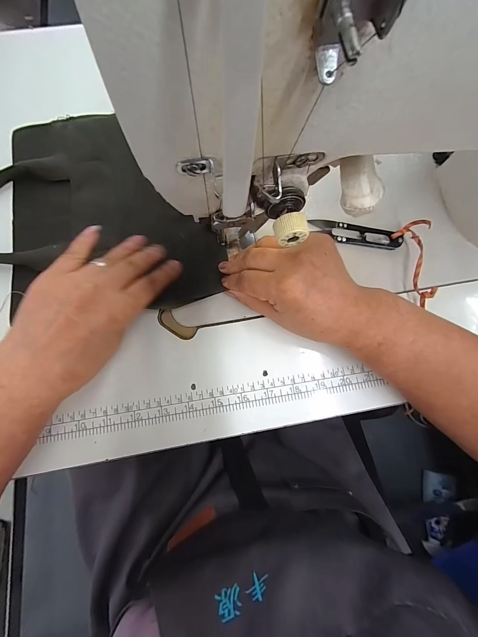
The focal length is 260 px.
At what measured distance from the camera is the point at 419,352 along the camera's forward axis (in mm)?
208

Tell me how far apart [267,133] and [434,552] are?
1262 millimetres

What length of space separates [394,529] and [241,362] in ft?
1.10

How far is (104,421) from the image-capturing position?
24.4cm

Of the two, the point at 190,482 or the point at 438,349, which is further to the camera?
the point at 190,482

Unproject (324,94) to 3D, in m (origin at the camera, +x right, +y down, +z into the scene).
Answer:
(0.033, -0.087, 0.102)

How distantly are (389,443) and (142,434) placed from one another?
1.06m

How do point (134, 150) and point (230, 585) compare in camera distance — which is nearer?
point (134, 150)

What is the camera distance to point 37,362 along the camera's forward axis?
183 mm

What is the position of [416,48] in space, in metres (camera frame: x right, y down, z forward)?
(0.061, -0.094, 0.092)

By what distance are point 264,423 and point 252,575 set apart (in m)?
0.10

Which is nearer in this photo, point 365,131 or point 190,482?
point 365,131

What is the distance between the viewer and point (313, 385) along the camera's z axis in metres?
0.26

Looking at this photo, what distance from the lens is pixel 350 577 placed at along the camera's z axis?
0.589ft

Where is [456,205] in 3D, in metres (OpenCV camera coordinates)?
(0.238, -0.123, 0.288)

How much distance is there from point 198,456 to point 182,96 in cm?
40.5

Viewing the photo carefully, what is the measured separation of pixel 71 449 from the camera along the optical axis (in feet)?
0.78

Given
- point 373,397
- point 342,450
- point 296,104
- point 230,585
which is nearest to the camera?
point 296,104

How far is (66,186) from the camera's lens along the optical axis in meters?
0.28

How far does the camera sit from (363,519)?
322mm

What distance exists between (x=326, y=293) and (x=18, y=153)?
1.237 ft

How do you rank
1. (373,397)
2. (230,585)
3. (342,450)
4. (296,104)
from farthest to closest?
1. (342,450)
2. (373,397)
3. (230,585)
4. (296,104)

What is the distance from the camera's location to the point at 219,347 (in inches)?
10.29
